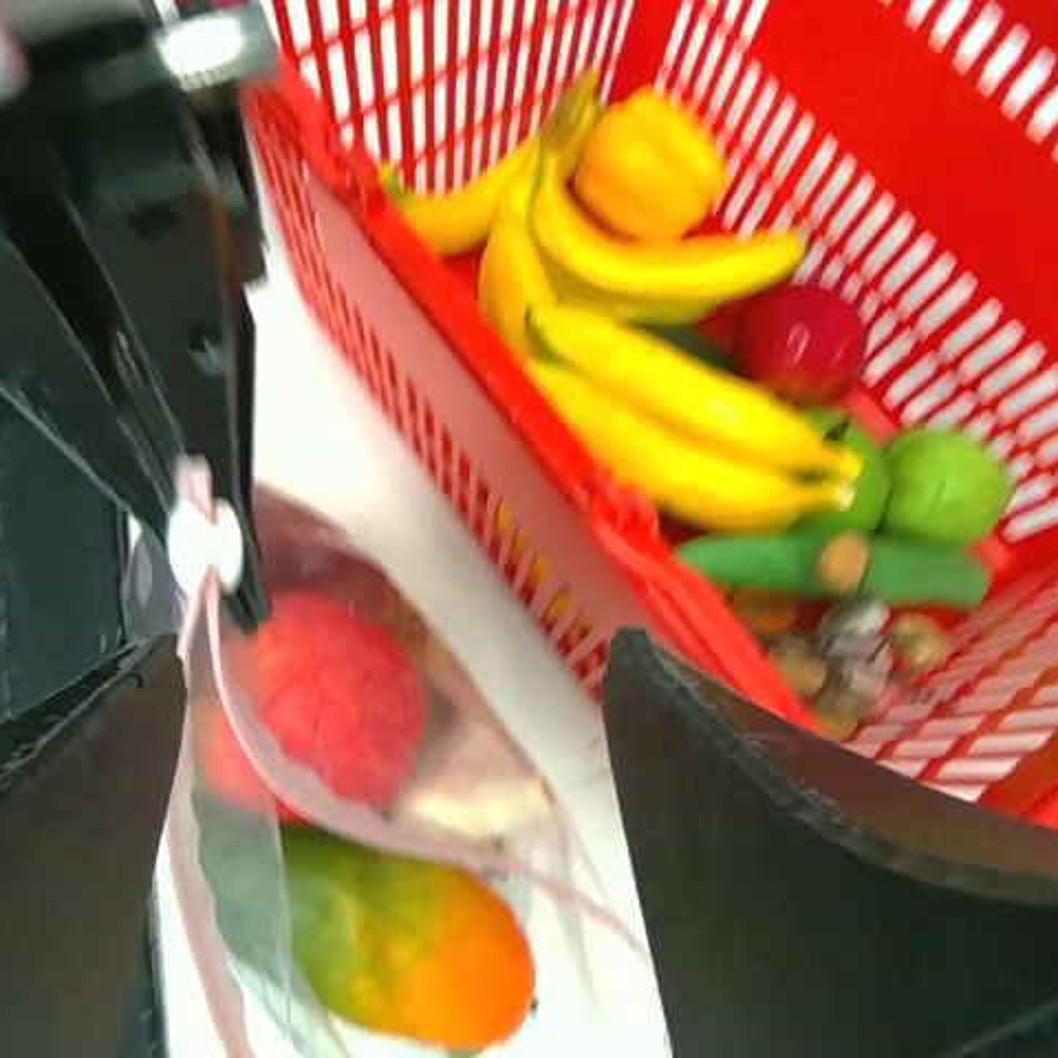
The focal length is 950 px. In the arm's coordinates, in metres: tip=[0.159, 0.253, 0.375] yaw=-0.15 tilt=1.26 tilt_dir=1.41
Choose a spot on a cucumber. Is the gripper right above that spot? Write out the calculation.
Cucumber: pixel (812, 565)
Spot straight below the gripper: (381, 756)
Offset right in the image ~ 0.199 m
Offset up in the image ~ 0.111 m
Image right, in the arm's axes = (cos(yaw), sin(yaw)) = (cos(-0.15), sin(-0.15)) = (0.989, -0.149)
Image up, in the arm's axes = (-sin(yaw), cos(yaw)) = (0.149, 0.989)
Move = offset right * image right + offset up * image up = 0.199 * (0.989, -0.149) + 0.111 * (0.149, 0.989) = (0.213, 0.080) m
Target = tip + move = (0.159, 0.253) + (0.213, 0.080) = (0.372, 0.333) m
Length of the move = sqrt(0.213**2 + 0.080**2) = 0.228 m
Lined up (within 0.02 m)? 0.228 >= 0.02, so no
